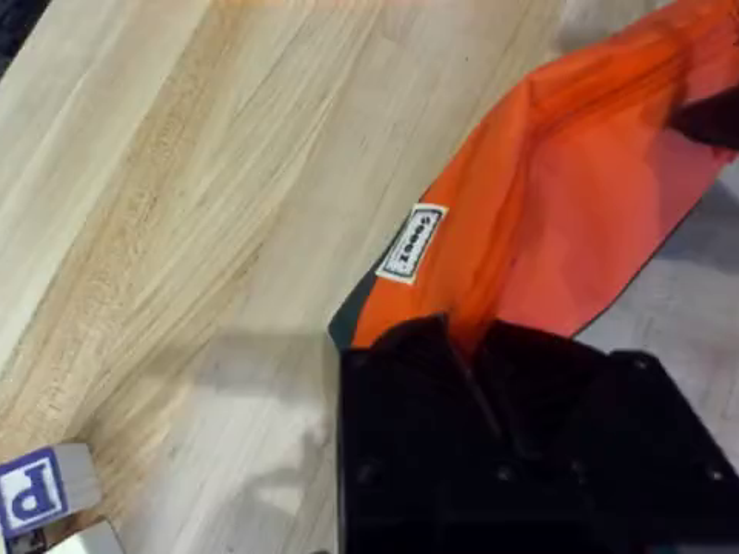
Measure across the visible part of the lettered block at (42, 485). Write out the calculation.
Real span ≈ 2.9 cm
Endpoints: (30, 453), (55, 519)
Apparent span = sqrt((55 - 30)^2 + (519 - 453)^2) = 71 px
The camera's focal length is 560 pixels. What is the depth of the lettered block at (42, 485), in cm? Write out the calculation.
Distance = focal length * real span / apparent span = 560 * 2.9 / 71 = 22.9 cm
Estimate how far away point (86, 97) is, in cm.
30.9
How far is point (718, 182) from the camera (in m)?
0.281
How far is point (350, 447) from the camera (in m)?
0.107
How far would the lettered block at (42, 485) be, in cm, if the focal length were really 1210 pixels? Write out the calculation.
Distance = focal length * real span / apparent span = 1210 * 2.9 / 71 = 49.4 cm
